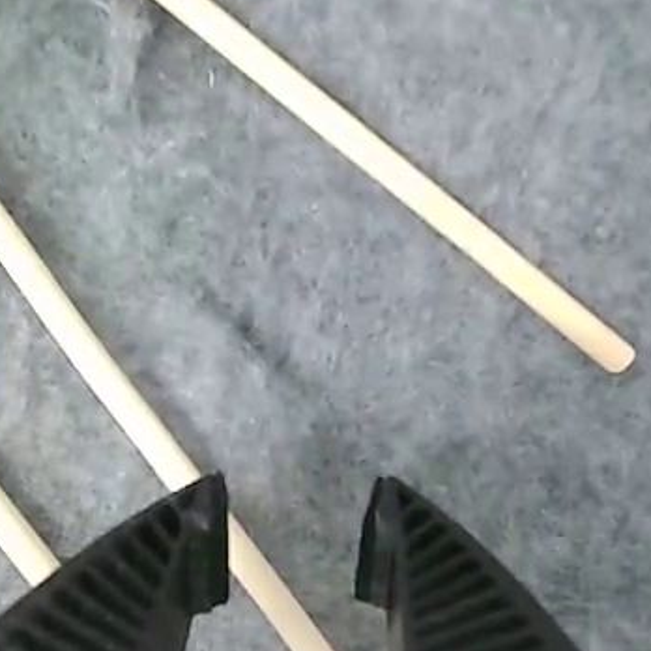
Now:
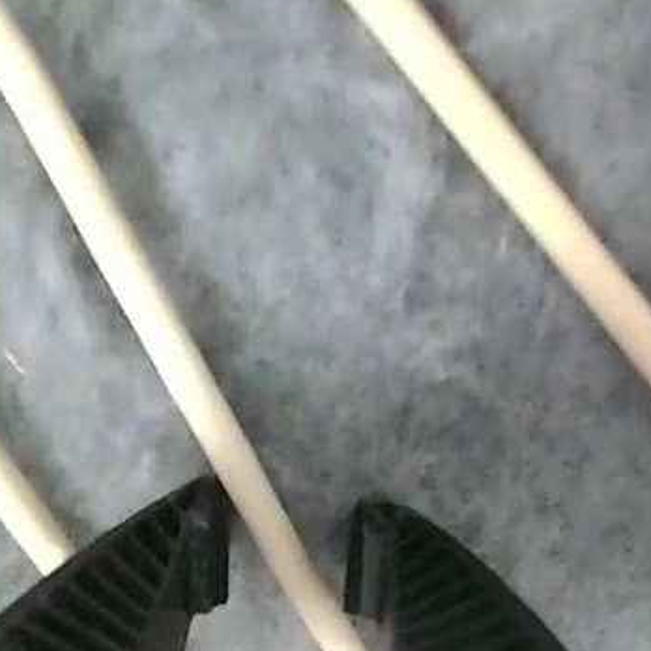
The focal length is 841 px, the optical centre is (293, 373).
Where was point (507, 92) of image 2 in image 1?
out of view
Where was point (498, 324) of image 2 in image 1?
[223, 134]
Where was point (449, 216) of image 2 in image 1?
[167, 58]
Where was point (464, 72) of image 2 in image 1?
out of view
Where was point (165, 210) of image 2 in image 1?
out of view
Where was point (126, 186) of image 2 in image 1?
out of view
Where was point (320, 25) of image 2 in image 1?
out of view
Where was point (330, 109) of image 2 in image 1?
out of view
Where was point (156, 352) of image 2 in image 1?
out of view
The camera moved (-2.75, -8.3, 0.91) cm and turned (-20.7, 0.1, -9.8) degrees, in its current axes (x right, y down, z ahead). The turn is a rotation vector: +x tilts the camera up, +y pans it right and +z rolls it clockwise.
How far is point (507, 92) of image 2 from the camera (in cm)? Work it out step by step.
Same point in image 1: out of view, so can't triangulate
Depth: about 10.0 cm
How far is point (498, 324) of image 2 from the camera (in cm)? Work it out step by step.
Same point in image 1: (223, 134)
Lens distortion: small
With the camera's turn undone = (223, 134) rotated by (20.7, -0.1, 9.8) degrees = (287, -261)
Shift in y = -261 - 324 = -585 px
Pixels from centre = -261 - 373 = -634 px
Depth = (focal length * move down - pixels from centre * move ahead) / shift = (841 * (-8.3) - (-634) * 0.91) / (-585) = (-6980.3 - (-576.94)) / (-585) = -6403.36 / (-585) = 10.9 cm
